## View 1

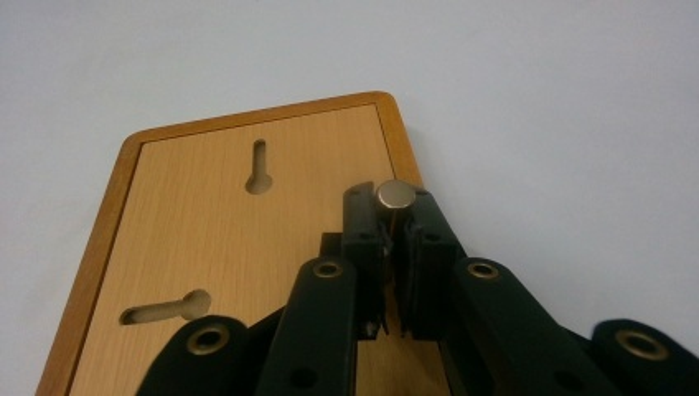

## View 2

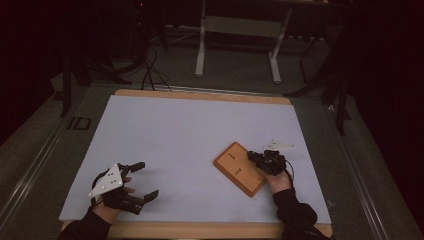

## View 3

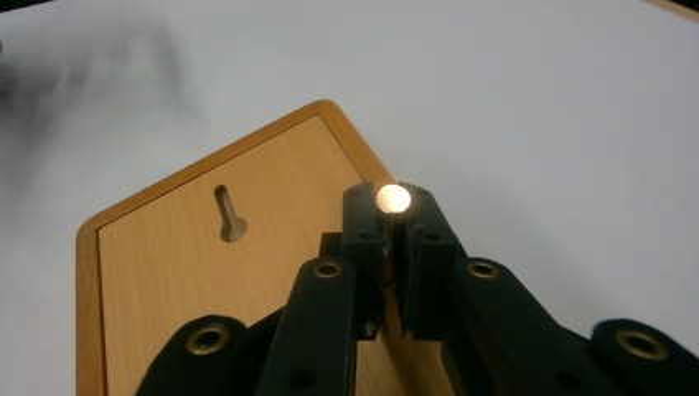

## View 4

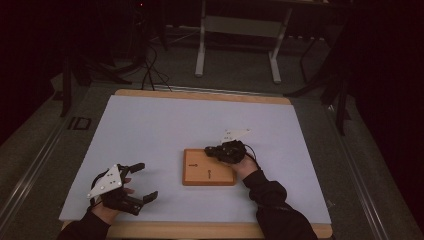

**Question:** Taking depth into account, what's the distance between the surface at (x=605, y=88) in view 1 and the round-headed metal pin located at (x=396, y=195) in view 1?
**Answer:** 6.4 inches

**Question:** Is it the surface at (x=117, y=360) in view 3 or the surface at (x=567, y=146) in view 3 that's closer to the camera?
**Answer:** The surface at (x=117, y=360) in view 3

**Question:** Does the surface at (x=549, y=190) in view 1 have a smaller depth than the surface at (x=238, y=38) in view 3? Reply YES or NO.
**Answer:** YES

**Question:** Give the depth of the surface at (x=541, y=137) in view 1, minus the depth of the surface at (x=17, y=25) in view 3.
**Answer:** -6.3 inches

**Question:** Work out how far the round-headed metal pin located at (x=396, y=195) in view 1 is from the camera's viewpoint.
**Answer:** 3.6 inches

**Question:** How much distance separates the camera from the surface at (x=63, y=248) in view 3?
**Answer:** 6.7 inches

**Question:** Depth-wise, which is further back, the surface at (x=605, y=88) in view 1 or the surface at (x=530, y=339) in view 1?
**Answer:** The surface at (x=605, y=88) in view 1

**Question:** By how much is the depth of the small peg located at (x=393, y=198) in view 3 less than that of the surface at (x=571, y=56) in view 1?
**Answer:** 4.1 inches

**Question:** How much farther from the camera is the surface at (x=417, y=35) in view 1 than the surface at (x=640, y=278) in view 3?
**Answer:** 3.3 inches

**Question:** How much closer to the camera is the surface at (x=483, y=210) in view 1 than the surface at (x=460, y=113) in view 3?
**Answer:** 2.5 inches

